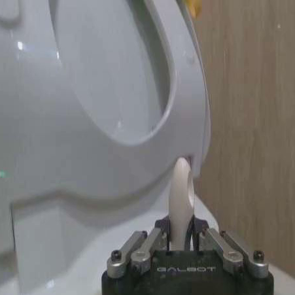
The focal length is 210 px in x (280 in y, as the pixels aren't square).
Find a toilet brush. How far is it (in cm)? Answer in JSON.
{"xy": [180, 192], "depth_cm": 19.2}
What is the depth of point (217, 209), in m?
0.790
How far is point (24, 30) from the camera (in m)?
0.219
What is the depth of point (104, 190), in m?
0.312
